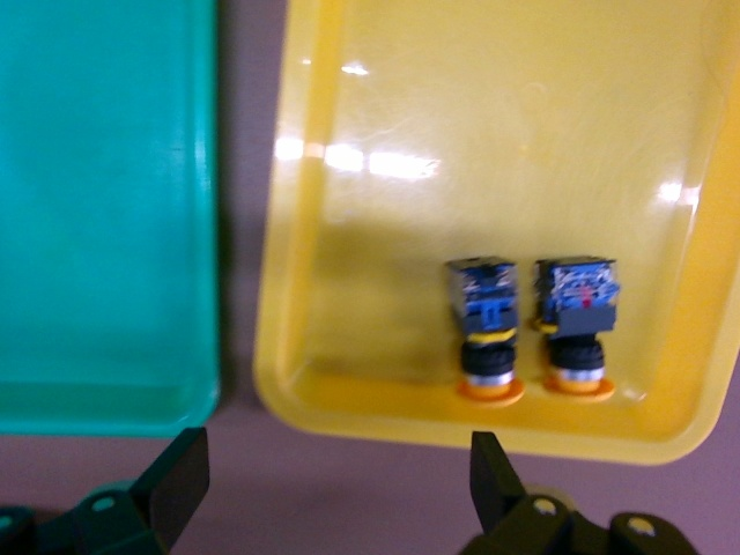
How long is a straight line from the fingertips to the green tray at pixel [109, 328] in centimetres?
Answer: ~17 centimeters.
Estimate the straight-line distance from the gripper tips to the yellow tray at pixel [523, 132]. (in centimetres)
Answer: ~19 centimeters.
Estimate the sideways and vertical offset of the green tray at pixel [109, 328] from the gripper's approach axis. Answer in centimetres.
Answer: 14 centimeters to the left / 2 centimeters up.
